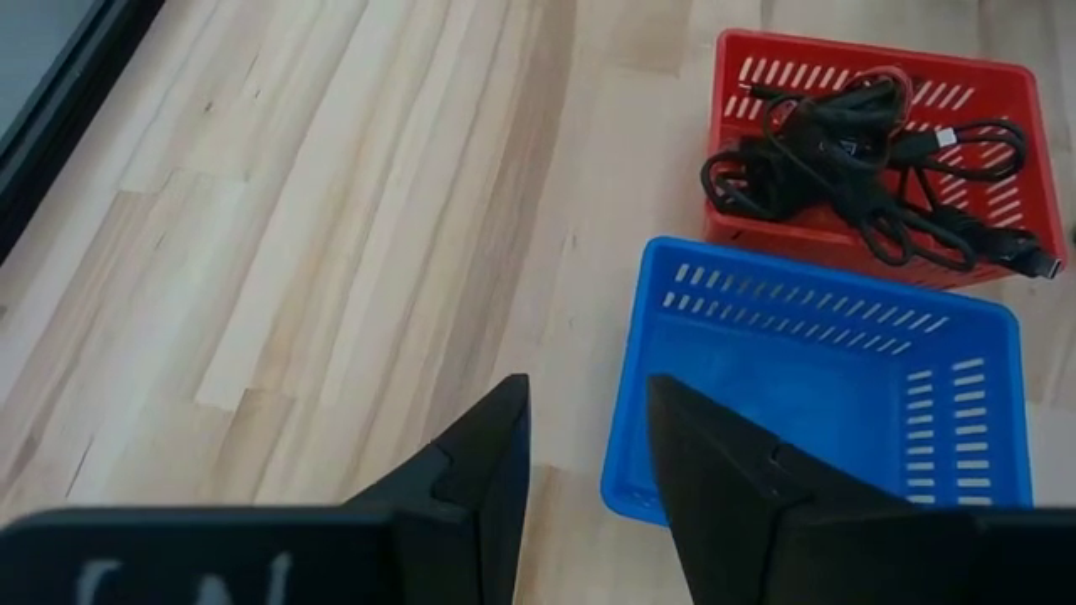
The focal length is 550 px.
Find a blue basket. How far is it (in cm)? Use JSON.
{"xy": [865, 363], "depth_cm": 26.8}
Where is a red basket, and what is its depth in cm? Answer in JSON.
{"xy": [969, 89], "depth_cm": 27.1}
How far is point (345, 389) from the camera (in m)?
0.268
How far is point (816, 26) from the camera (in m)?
0.349
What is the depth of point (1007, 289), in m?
0.286
